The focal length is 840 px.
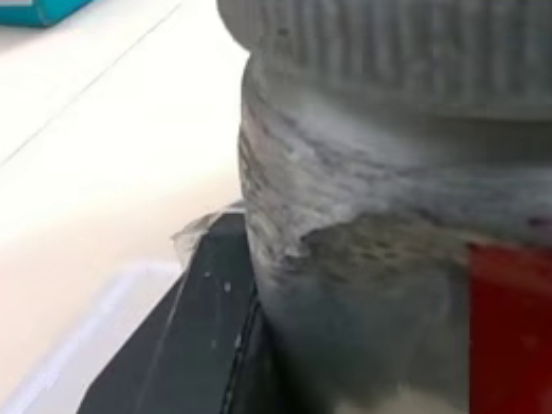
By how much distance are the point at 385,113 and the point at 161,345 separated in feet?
0.093

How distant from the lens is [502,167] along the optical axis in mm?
53

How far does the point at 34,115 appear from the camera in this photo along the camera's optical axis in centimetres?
50.2

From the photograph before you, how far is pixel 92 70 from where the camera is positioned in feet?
1.782

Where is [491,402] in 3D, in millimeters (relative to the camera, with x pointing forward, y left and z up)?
(61, -16, -14)

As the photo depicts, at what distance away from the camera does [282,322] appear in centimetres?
7.0

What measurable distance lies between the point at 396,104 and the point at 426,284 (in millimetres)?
13

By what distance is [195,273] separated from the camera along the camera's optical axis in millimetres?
76

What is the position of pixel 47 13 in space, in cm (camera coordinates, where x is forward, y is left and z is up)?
(61.1, 15.8, 13.7)

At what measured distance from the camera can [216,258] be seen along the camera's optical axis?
0.077 metres

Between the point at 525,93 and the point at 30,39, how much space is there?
59.5cm

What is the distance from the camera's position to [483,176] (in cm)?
5.3

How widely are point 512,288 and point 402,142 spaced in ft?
0.041

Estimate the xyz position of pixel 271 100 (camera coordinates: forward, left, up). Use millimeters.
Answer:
(61, 0, 8)

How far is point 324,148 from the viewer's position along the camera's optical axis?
2.31 inches

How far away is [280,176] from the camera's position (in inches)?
2.47
